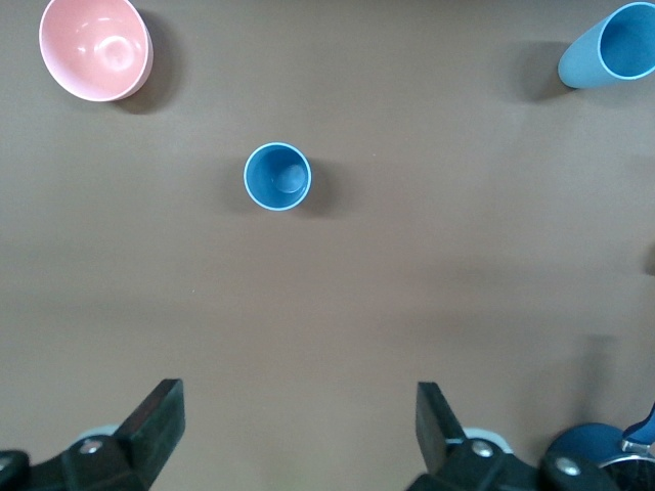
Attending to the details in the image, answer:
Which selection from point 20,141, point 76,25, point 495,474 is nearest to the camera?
point 495,474

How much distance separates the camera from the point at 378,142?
0.56m

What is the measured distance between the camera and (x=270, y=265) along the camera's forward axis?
593 millimetres

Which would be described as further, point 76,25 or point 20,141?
point 20,141

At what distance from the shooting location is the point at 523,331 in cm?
60.6

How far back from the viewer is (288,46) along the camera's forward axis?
0.53 m

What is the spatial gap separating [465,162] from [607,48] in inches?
8.74

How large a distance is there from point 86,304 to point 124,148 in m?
0.25

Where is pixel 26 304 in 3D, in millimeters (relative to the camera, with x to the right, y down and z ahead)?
(-475, 90, 613)

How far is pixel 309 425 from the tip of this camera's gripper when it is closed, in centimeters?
53.4

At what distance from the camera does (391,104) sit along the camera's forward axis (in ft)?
1.79

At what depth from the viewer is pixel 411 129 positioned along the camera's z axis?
551 millimetres

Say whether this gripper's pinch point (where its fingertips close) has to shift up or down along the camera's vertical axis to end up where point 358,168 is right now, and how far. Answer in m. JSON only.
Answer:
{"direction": "up", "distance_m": 0.172}

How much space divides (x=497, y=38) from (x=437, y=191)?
0.22 metres

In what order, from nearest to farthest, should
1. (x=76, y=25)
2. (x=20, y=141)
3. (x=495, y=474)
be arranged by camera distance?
1. (x=495, y=474)
2. (x=76, y=25)
3. (x=20, y=141)

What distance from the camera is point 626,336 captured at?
1.981 feet

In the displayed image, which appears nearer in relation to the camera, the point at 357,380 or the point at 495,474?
the point at 495,474

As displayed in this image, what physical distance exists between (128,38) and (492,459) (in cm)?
62.1

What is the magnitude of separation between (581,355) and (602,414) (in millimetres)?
112

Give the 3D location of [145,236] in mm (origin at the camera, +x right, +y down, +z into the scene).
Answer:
(-275, -15, 588)

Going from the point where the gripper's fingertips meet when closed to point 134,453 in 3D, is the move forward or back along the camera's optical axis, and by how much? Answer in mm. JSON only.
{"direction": "back", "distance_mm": 51}

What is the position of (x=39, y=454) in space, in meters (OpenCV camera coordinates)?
(-0.492, 0.352, 0.665)

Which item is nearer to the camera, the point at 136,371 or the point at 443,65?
the point at 443,65

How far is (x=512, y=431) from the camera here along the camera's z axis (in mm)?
640

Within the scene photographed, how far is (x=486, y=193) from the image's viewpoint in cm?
56.7

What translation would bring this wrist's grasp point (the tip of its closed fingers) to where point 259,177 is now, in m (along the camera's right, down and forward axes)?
(-0.080, -0.150, 0.347)

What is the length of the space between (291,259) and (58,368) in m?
0.42
